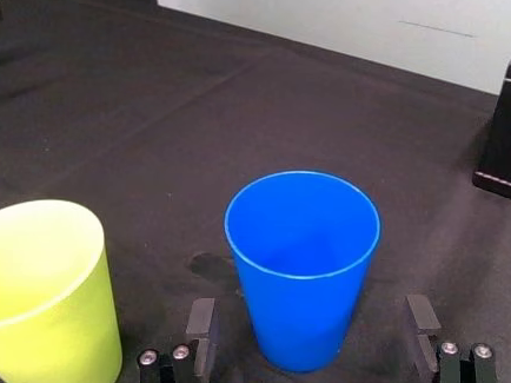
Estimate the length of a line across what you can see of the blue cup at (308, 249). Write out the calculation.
True size: about 9.2 cm
Opposite edges: (286, 171), (339, 353)
Size in the image = sqrt((339 - 286)^2 + (353 - 171)^2) = 190 px
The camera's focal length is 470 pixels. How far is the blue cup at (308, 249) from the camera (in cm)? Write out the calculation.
Depth = focal length * true size / size in the image = 470 * 9.2 / 190 = 22.8 cm
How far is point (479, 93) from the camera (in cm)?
44.7
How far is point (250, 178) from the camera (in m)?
0.345
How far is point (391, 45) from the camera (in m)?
0.779
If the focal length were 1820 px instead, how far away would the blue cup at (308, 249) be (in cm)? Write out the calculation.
Depth = focal length * true size / size in the image = 1820 * 9.2 / 190 = 88.1 cm
